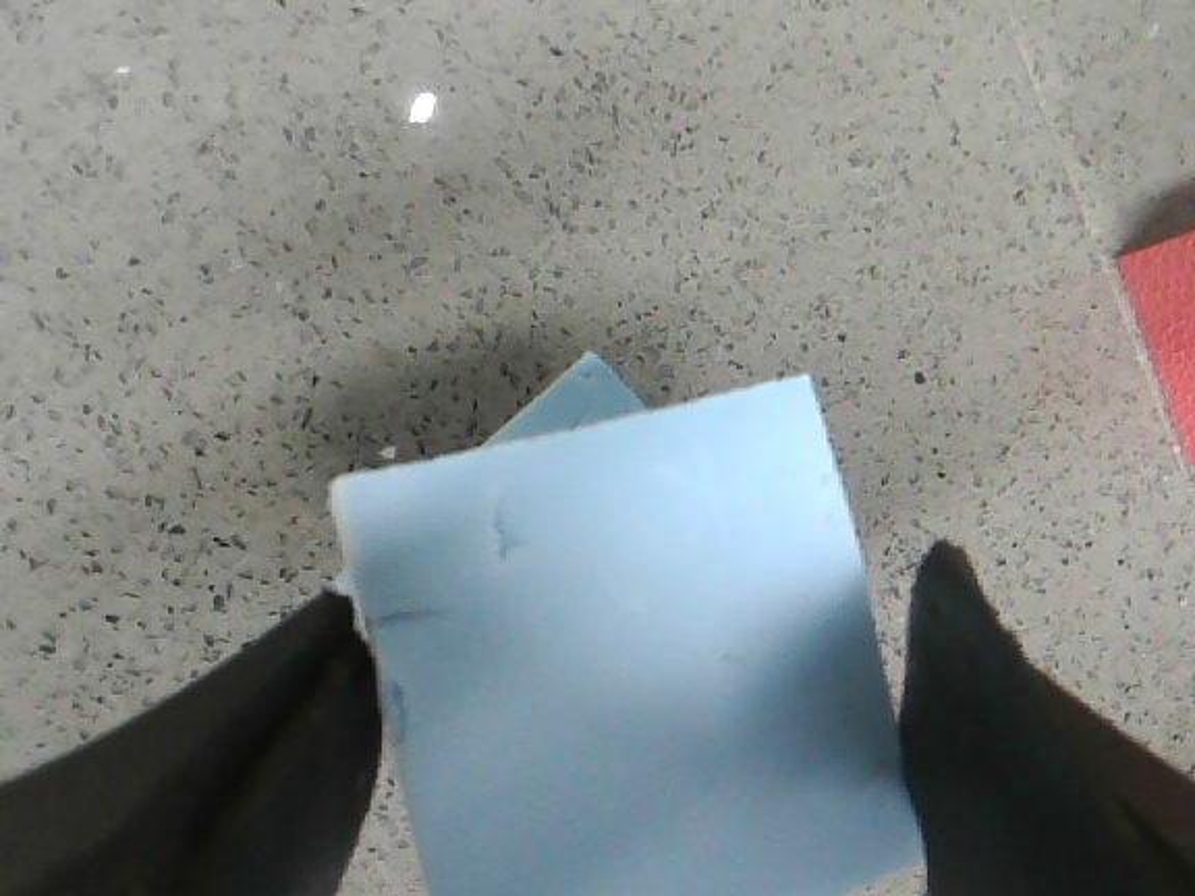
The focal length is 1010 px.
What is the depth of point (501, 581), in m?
0.108
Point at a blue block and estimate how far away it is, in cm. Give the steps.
Location: (615, 610)
Edge pixels: (393, 729), (867, 610)
Apparent size = sqrt((867 - 393)**2 + (729 - 610)**2) = 489 px
Physical size ~ 5.4 cm
Distance from the camera = focal length * physical size / apparent size = 1010 * 5.4 / 489 = 11.2 cm
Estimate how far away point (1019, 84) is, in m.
0.268
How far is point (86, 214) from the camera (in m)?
0.212
